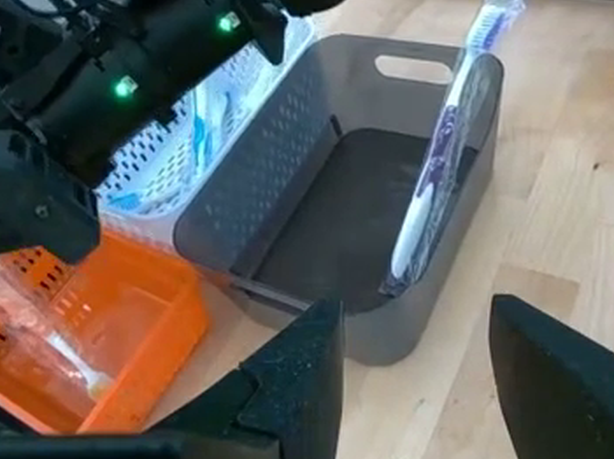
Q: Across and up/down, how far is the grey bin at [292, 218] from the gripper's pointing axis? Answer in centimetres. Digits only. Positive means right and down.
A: (-6.0, 8.4)
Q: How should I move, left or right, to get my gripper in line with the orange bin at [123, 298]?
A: left
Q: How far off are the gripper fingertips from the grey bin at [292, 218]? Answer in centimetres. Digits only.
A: 30.2
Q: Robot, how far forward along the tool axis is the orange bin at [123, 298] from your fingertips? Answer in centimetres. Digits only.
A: 24.8
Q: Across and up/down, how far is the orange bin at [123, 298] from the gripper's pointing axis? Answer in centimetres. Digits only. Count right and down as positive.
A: (-17.3, 13.0)
